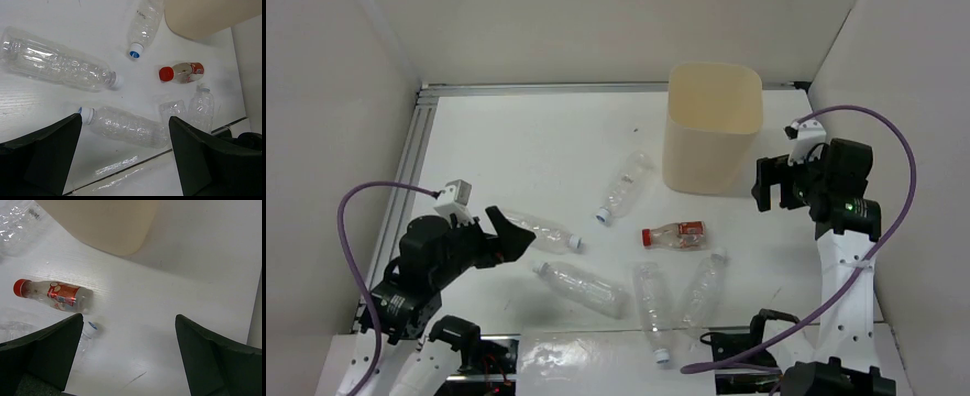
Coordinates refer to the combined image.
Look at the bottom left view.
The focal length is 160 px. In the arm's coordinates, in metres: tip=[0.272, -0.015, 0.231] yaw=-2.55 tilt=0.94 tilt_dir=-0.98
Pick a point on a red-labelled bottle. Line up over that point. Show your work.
Red-labelled bottle: pixel (53, 294)
Spot straight below the gripper: (132, 312)
Error right in the picture ≈ -0.155 m
Error up in the picture ≈ 0.034 m
Picture right, in the arm's axes = (cos(yaw), sin(yaw)) = (cos(-2.55), sin(-2.55)) = (-0.830, -0.558)
Picture up, in the arm's axes = (-sin(yaw), cos(yaw)) = (0.558, -0.830)
Move = error right × picture right + error up × picture up = -0.155 × (-0.830, -0.558) + 0.034 × (0.558, -0.830) = (0.148, 0.058) m
Target = tip + move = (0.272, -0.015) + (0.148, 0.058) = (0.420, 0.043) m
Distance to move = √(0.148² + 0.058²) = 0.159 m
Lined up before the move (within 0.02 m)? 0.159 ≥ 0.02, so no
